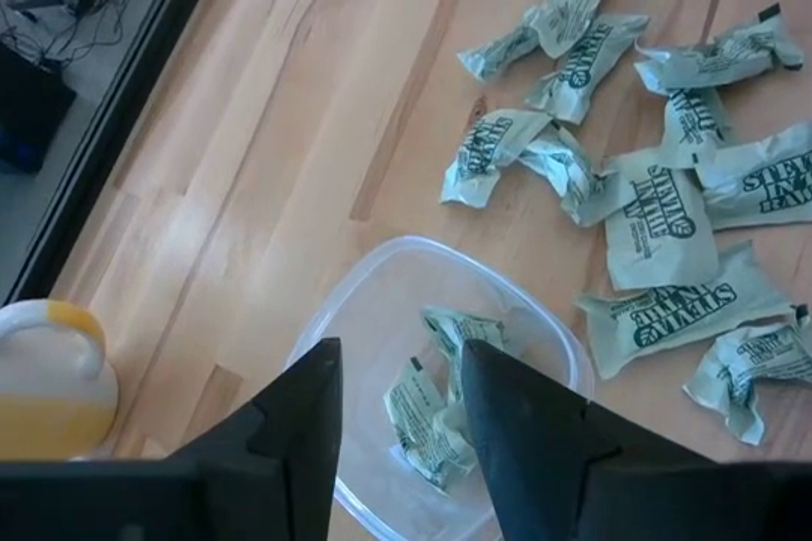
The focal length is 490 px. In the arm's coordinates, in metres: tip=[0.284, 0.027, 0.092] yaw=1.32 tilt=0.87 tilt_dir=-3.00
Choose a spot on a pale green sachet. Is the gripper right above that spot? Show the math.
Pale green sachet: at (644, 323)
Going straight down, the gripper lands at: (486, 418)
Error right in the picture ≈ 0.060 m
Error up in the picture ≈ 0.026 m
Picture right, in the arm's axes = (cos(yaw), sin(yaw)) = (cos(1.32), sin(1.32)) = (0.248, 0.969)
Picture up, in the arm's axes = (-sin(yaw), cos(yaw)) = (-0.969, 0.248)
Move = error right * picture right + error up * picture up = 0.060 * (0.248, 0.969) + 0.026 * (-0.969, 0.248) = (-0.010, 0.065) m
Target = tip + move = (0.284, 0.027) + (-0.010, 0.065) = (0.274, 0.092) m
Length of the move = sqrt((-0.010)^2 + 0.065^2) = 0.066 m
Lined up (within 0.02 m)? 0.066 >= 0.02, so no
